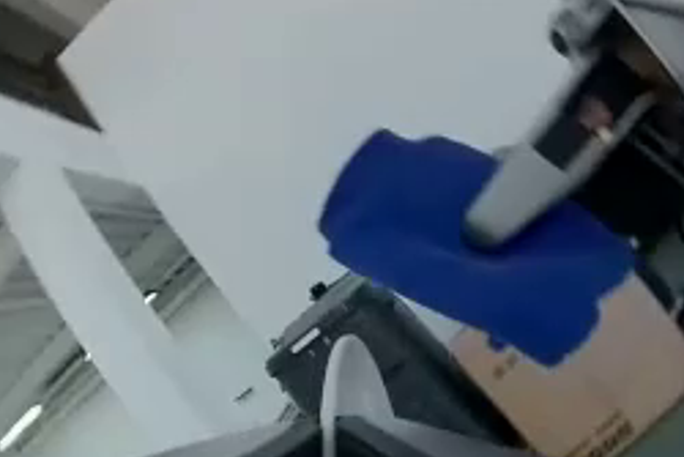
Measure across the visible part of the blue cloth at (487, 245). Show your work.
Actual span ≈ 14.1 cm
Edges: (342, 173), (597, 300)
Span in pixels = sqrt((597 - 342)^2 + (300 - 173)^2) = 285 px
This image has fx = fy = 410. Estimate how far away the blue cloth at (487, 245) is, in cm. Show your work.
Distance from the camera = focal length * actual span / span in pixels = 410 * 14.1 / 285 = 20.3 cm
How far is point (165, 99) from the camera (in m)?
2.537
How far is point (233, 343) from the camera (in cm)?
546.9
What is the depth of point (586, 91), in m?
0.151
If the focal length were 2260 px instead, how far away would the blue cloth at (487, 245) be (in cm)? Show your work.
Distance from the camera = focal length * actual span / span in pixels = 2260 * 14.1 / 285 = 111.8 cm
